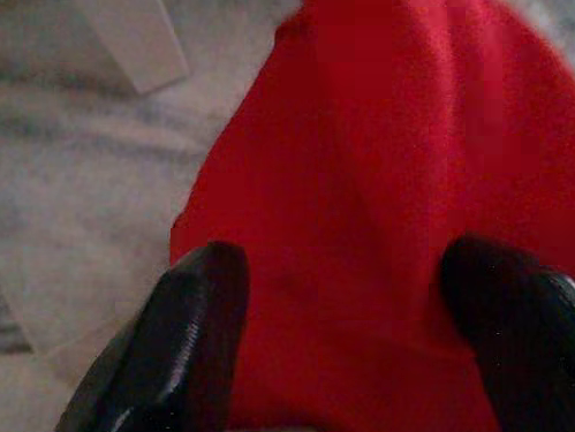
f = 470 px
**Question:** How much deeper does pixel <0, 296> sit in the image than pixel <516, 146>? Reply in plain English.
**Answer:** Something like 295 millimetres.

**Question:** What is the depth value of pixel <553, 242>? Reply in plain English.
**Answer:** I'd say 101 millimetres.

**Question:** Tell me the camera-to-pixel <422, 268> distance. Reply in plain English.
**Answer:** It's about 92 millimetres away.

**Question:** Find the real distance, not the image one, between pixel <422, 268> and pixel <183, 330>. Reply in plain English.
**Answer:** They're about 49 millimetres apart.

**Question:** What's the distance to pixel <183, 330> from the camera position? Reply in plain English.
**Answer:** It's 65 millimetres away.

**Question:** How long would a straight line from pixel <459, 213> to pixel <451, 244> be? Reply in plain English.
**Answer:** About 10 millimetres apart.

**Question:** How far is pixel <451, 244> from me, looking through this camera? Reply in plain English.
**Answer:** I'd estimate 93 millimetres.

